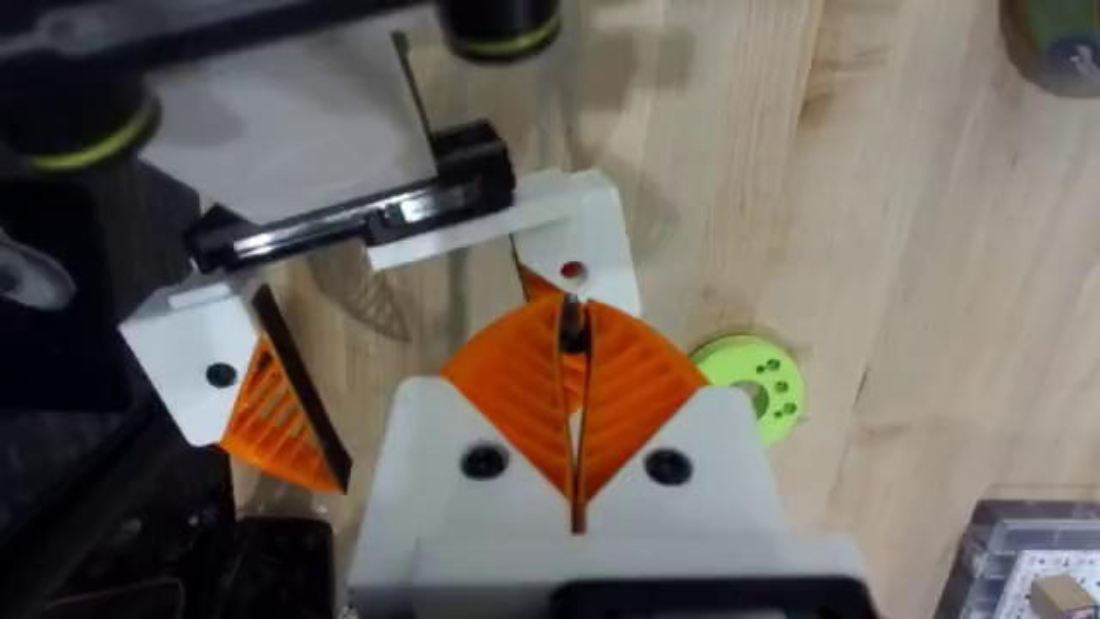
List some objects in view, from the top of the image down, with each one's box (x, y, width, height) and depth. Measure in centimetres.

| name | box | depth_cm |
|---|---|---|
| lime green plastic disc | [691, 335, 113, 110] | 43.0 |
| clear plastic box | [935, 500, 165, 119] | 49.0 |

